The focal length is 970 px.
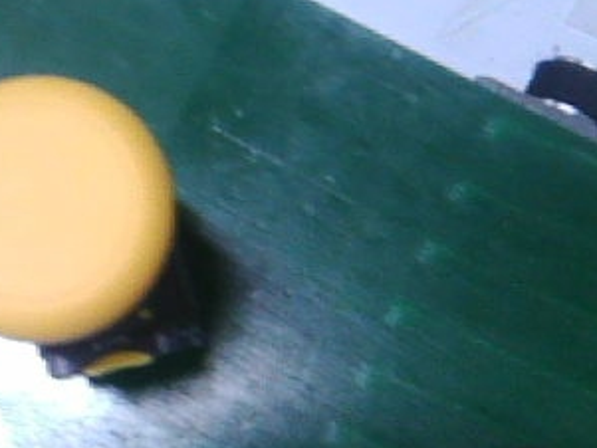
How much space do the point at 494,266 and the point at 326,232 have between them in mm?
36

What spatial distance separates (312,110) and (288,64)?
12 mm

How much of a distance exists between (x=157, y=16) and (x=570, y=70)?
0.103 meters

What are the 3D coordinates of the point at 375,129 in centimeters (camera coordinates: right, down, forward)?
(1.7, -2.0, 21.7)

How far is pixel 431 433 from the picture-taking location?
0.203m

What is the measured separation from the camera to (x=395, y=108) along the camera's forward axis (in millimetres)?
218

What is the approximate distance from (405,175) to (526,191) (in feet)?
0.084

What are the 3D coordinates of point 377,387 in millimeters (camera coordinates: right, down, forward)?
(17, 34, 205)

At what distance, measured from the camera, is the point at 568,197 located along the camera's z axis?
21.5 centimetres

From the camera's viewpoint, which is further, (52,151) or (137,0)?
(137,0)

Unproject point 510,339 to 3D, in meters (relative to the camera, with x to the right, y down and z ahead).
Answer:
(0.044, 0.024, 0.208)

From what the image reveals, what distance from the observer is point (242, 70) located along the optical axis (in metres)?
0.219

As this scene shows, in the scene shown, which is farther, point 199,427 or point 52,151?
point 199,427

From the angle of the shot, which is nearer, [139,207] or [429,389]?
[139,207]

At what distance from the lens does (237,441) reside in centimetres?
20.2

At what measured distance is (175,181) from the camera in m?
0.213

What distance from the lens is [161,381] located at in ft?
0.669

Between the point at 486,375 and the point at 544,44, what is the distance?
5.08 inches

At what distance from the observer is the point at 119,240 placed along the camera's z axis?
0.443 ft

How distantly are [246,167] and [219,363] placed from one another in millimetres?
43

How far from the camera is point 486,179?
215mm
